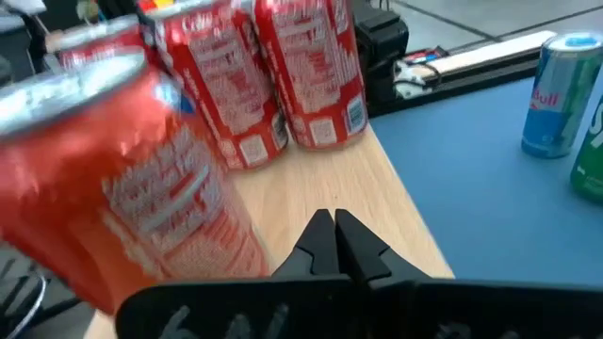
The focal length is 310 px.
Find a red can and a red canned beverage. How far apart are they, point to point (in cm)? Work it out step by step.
Red can: pixel (304, 28), depth: about 18.0 cm
Red canned beverage: pixel (205, 42), depth: about 18.1 cm
Gap across the image: about 5.9 cm
Depth gap = 18.1 - 18.0 = 0.1 cm
Distance = sqrt(gap across the image^2 + depth gap^2) = sqrt(5.9^2 + 0.1^2) = 5.9 cm
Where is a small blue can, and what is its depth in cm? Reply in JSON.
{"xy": [572, 50], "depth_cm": 30.4}
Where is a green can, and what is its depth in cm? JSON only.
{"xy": [587, 170], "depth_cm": 30.3}
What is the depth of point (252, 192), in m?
0.225
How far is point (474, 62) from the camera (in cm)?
59.2
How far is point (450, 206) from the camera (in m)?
0.355
